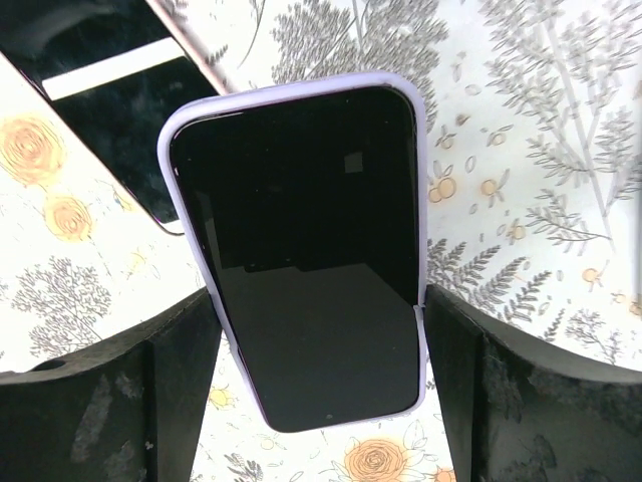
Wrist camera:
Input: Depth ordering question: the lilac case @ column 302, row 252 in front of the spot at pixel column 479, row 277 relative to the camera? Yes or no?
Output: Yes.
Input: What is the distance between the camera and the spot at pixel column 445, row 395? Answer in a sentence.
Output: It's roughly 11.9 cm from the lens.
Input: How far does the camera sit from the spot at pixel column 94, row 205? Answer in a sentence.
Output: The spot at pixel column 94, row 205 sits about 21.9 cm away.
Input: Quick one: depth of the spot at pixel column 613, row 161? Answer in a sentence.
Output: It's 21.9 cm away.
Input: Pick the nearer of the spot at pixel column 403, row 455 and the spot at pixel column 227, row 54. Tell me briefly.
Output: Closer: the spot at pixel column 227, row 54
Input: Is it more than 10 cm from the camera to the spot at pixel column 460, row 195? Yes or no?
Output: Yes.
